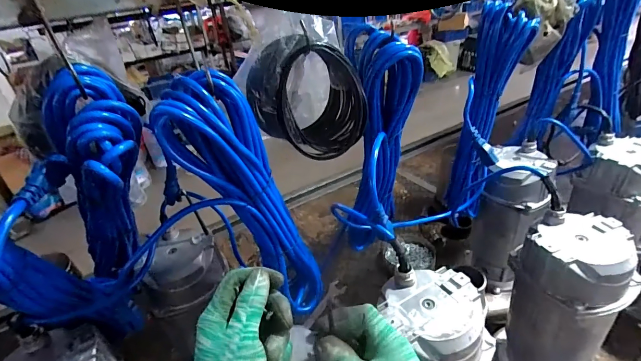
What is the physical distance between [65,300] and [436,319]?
407 mm

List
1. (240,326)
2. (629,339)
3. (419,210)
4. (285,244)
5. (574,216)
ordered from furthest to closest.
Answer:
(419,210)
(629,339)
(574,216)
(285,244)
(240,326)

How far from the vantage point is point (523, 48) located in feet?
1.651

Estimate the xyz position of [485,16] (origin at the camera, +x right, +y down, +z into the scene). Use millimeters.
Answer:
(247, -244, 510)

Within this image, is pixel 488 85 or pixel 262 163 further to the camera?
pixel 488 85

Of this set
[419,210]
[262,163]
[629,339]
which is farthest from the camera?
[419,210]

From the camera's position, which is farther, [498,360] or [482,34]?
[498,360]

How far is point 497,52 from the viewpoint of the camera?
0.520 m

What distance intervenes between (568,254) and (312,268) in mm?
330

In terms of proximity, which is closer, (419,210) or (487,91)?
(487,91)

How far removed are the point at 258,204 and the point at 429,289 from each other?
0.230 m

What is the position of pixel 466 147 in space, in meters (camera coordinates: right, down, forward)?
(0.261, -0.058, 0.611)

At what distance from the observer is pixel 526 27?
48.9cm

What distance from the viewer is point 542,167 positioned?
613mm

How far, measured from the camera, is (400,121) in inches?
18.41

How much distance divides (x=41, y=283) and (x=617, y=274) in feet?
2.096

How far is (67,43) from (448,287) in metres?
0.464

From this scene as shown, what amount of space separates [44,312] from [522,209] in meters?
0.707

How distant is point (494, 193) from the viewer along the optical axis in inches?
25.42

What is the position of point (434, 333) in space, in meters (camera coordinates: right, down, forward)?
(0.120, 0.161, 0.361)

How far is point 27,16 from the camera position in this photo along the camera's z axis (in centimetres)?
28.7

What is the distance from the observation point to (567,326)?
46.2 cm

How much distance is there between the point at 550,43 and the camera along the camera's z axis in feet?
1.911
